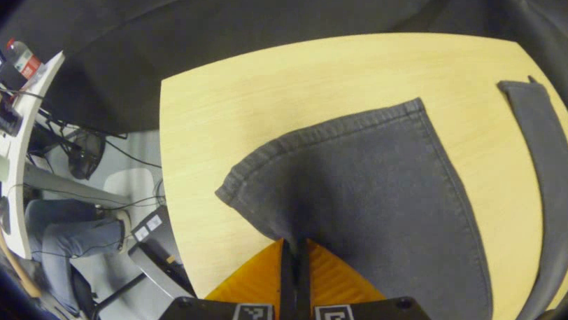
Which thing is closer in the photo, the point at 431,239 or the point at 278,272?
the point at 278,272

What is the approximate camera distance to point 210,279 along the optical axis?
0.172 metres

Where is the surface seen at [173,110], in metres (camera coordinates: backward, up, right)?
(-0.231, 0.064, -0.129)

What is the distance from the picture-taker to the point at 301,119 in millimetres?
214

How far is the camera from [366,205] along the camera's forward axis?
0.532 feet

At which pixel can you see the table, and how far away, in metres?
[242, 106], 0.225 metres

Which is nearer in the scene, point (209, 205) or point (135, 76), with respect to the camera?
point (209, 205)

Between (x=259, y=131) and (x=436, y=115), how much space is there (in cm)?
19.3

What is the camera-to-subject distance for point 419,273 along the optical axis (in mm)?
136

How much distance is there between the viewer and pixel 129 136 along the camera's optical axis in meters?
1.283

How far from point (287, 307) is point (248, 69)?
0.839 ft

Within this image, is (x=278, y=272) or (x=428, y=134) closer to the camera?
(x=278, y=272)

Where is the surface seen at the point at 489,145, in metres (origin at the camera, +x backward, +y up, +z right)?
(-0.184, 0.017, 0.246)

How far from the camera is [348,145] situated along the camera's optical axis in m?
0.181

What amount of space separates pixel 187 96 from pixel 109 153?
5.159ft

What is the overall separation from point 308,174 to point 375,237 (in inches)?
3.03

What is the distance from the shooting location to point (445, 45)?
238 mm

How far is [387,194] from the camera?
16.5cm
